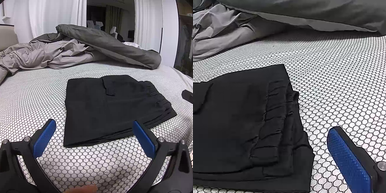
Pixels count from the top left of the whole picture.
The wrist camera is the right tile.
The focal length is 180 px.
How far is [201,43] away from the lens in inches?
25.59

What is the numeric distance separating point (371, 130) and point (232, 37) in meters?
0.633

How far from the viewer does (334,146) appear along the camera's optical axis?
0.111 m

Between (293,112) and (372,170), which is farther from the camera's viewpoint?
(293,112)

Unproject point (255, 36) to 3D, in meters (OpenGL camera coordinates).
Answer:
(-0.140, 0.252, -0.707)

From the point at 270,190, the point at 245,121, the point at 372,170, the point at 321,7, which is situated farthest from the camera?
the point at 321,7

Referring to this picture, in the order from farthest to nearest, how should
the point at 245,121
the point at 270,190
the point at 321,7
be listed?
1. the point at 321,7
2. the point at 245,121
3. the point at 270,190

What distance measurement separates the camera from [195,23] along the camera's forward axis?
66.0cm

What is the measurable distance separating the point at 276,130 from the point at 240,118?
63 mm

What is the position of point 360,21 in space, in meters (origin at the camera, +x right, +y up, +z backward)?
(0.236, 0.224, -0.494)

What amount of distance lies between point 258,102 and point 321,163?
134 millimetres

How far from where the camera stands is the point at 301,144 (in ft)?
0.720

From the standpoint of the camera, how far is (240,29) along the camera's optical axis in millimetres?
680

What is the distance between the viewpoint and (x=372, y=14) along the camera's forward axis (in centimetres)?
47.6

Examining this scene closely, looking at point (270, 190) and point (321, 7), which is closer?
point (270, 190)

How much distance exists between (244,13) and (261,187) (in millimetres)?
658

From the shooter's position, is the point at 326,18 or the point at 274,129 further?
the point at 326,18

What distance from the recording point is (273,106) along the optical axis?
0.871 ft

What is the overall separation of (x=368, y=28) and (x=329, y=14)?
13.9 centimetres

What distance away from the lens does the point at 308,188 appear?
0.180m

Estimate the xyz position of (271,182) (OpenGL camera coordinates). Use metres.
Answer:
(-0.015, -0.096, -0.181)

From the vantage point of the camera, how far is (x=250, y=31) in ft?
2.259

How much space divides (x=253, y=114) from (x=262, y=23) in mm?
535
